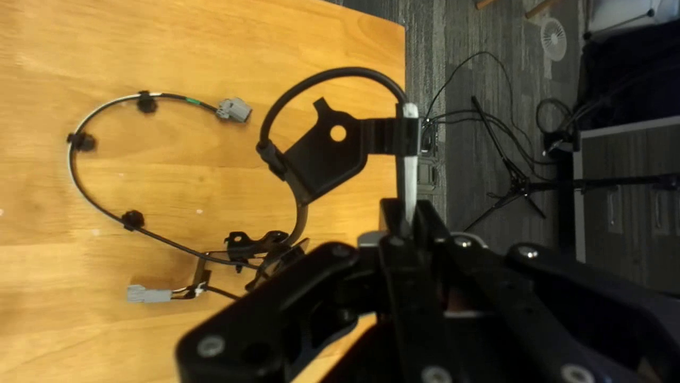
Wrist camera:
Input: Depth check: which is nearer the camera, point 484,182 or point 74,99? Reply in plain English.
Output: Point 74,99, it seems.
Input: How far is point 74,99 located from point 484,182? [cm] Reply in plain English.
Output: Close to 175.1 cm.
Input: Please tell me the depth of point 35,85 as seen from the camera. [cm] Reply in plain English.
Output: Maybe 35.4 cm.
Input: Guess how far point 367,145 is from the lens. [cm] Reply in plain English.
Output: Looks like 16.5 cm.
